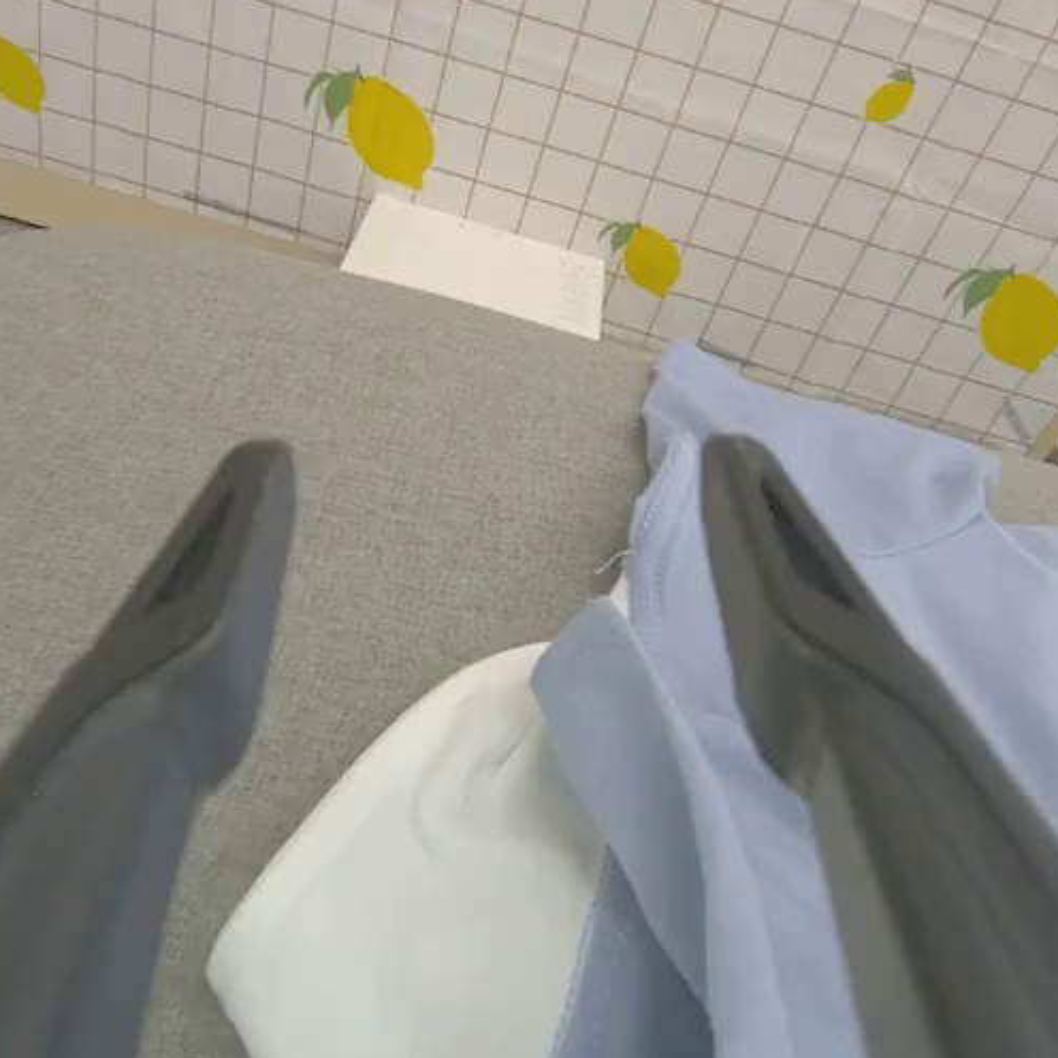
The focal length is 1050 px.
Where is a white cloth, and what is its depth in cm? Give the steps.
Location: (395, 956)
Edge pixels: (267, 868), (574, 971)
Size in the image = √((574 - 267)² + (971 - 868)²) = 324 px
True size ≈ 6.8 cm
Depth = focal length × true size / size in the image = 1050 × 6.8 / 324 = 22.0 cm
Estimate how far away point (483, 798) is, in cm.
24.7
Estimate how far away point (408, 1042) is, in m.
0.203
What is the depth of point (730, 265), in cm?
88.8
